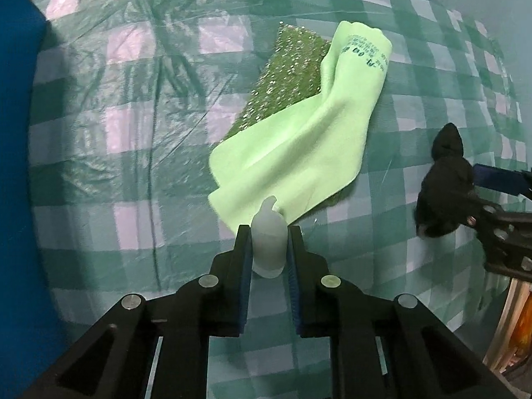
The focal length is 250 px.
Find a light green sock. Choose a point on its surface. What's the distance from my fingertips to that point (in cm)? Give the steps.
Where the fingertips would meet: pixel (266, 232), depth ≈ 13.1 cm
Light green sock: pixel (301, 154), depth ≈ 12.9 cm
Forward = object depth − fingertip depth = 12.9 − 13.1 = -0.2 cm
Right of the fingertips ≈ 1.8 cm
Down from the fingertips ≈ -4.1 cm
Distance = √(forward² + right² + down²) = √((-0.2)² + 1.8² + (-4.1)²) = 4.5 cm
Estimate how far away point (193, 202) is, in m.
0.144
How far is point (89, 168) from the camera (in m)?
0.131
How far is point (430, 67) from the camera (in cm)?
18.9
